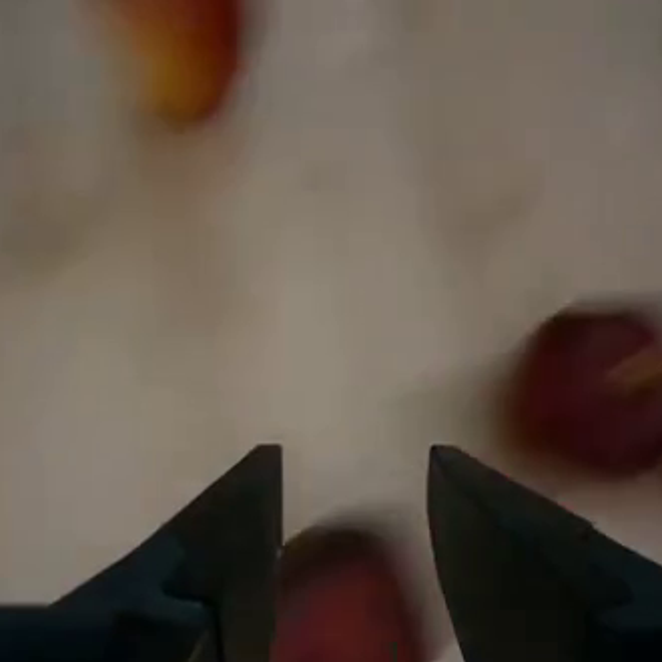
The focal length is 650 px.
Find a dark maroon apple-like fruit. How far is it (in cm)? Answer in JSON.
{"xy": [606, 402], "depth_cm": 20.8}
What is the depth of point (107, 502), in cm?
26.2
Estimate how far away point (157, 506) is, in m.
0.263
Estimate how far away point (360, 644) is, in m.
0.198
